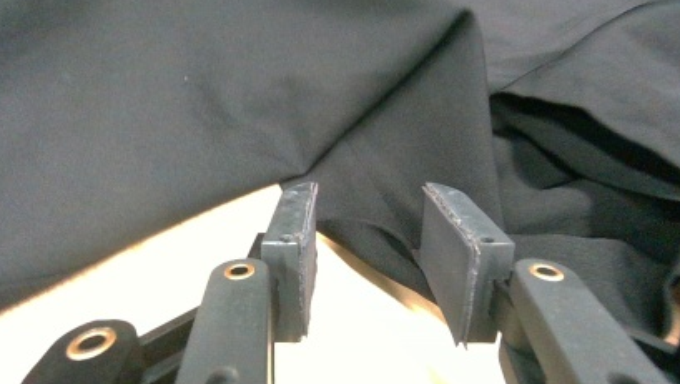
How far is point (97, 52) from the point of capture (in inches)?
6.58

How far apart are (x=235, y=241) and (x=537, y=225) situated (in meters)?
0.095

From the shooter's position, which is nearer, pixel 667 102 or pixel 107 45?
pixel 667 102

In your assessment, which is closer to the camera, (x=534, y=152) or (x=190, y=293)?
(x=190, y=293)

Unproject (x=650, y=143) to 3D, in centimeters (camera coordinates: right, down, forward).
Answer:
(9.0, -1.4, 10.5)

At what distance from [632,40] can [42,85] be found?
23.7 cm

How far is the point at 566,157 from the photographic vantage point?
12.7 cm

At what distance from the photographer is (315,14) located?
167 mm

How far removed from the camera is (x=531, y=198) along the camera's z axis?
0.117 m

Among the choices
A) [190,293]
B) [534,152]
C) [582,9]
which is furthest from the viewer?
[582,9]

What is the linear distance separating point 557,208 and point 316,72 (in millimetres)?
108

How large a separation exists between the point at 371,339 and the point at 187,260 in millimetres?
67

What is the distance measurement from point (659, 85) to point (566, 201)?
4.5 centimetres

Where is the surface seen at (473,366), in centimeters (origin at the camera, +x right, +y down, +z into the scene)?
(3.6, 4.7, 9.6)

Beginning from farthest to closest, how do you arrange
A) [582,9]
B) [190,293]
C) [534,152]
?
1. [582,9]
2. [534,152]
3. [190,293]

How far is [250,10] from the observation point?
17.5 centimetres

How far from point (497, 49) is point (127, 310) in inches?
7.22

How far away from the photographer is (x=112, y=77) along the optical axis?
0.534 feet

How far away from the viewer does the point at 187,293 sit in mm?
103

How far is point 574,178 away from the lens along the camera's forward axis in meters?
0.130

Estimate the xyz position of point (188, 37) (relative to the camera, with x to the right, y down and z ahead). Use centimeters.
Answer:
(-7.3, -7.5, 17.3)

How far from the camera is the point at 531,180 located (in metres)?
0.133

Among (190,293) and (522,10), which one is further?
(522,10)
